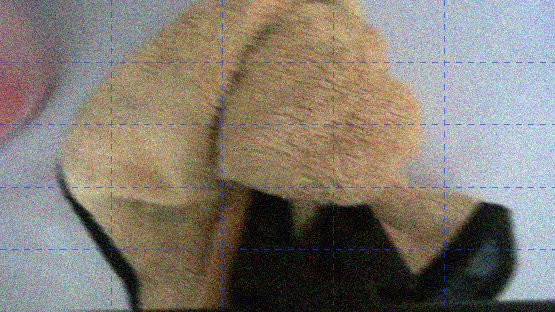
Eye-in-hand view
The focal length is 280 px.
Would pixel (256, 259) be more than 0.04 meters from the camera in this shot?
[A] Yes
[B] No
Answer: [A]
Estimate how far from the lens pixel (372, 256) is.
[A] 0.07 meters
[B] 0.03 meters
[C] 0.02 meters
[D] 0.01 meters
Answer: [A]
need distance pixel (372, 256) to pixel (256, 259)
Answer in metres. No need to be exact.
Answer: 0.03 meters
